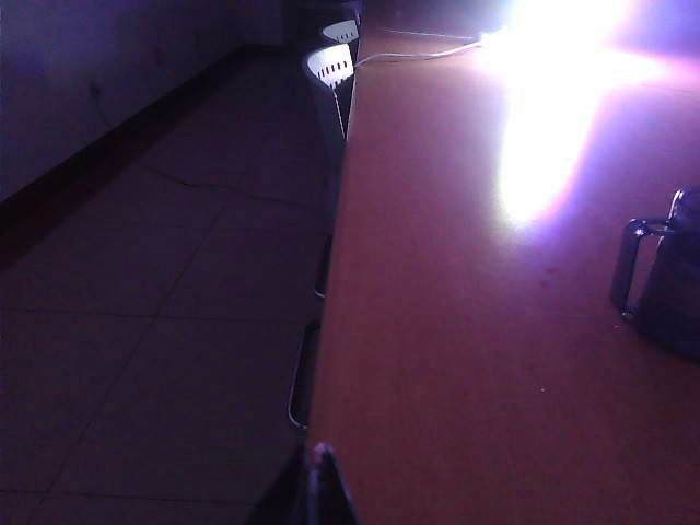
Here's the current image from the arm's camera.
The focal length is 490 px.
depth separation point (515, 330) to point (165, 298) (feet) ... 4
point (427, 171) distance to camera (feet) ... 2
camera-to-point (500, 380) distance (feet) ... 1
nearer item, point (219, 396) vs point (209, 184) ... point (219, 396)
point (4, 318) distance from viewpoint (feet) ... 5
